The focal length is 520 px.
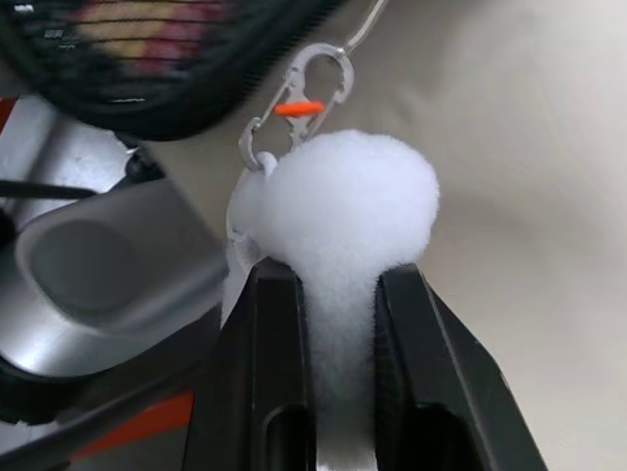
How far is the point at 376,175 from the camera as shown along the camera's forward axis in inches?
3.20

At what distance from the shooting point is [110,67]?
0.408 ft

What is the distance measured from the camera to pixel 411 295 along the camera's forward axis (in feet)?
0.238

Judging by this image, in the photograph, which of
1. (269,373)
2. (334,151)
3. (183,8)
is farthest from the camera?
(183,8)

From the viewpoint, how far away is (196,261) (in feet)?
1.062

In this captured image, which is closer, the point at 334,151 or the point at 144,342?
the point at 334,151

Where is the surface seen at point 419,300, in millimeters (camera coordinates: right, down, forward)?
(14, 9, 72)

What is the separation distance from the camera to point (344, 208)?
0.078 meters

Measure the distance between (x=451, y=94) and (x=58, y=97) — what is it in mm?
106

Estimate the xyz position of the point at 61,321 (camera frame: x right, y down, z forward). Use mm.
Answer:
(-129, 44, 257)

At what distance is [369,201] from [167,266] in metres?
0.251

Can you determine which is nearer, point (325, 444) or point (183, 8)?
point (325, 444)

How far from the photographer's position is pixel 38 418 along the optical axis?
28.5cm

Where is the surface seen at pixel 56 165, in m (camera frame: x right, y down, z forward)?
(-0.557, -0.153, 1.073)

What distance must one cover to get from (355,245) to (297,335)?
18 mm

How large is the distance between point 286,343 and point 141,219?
0.888 ft

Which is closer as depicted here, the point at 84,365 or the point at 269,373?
the point at 269,373

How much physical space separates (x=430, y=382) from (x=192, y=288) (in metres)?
0.268

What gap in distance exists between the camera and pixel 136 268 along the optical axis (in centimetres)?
29.5

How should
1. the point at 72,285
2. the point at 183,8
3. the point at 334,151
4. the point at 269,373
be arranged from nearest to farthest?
the point at 269,373, the point at 334,151, the point at 183,8, the point at 72,285

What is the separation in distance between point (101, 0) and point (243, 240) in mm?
80

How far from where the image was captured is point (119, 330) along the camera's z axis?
0.904 ft

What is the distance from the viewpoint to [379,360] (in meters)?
0.072
